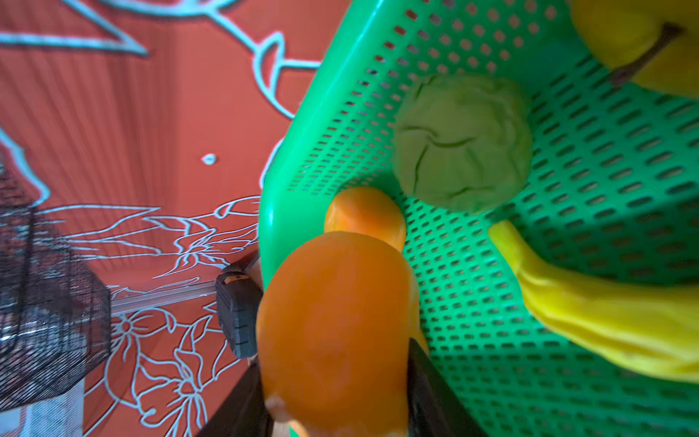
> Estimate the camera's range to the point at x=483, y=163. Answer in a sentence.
The point at x=483, y=163 appears at a camera distance of 10.6 centimetres.
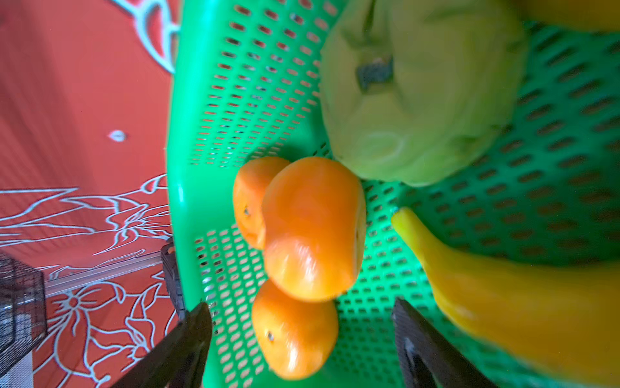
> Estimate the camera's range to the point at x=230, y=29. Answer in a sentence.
The point at x=230, y=29 appears at a camera distance of 10.4 centimetres.
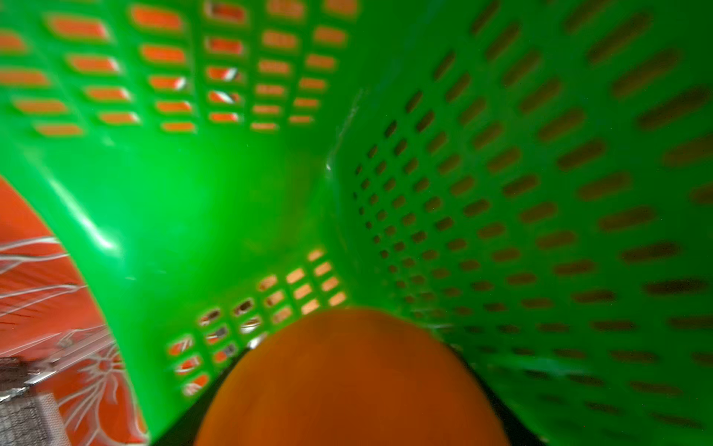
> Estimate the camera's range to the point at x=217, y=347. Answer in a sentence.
The point at x=217, y=347 appears at a camera distance of 9.8 centimetres.
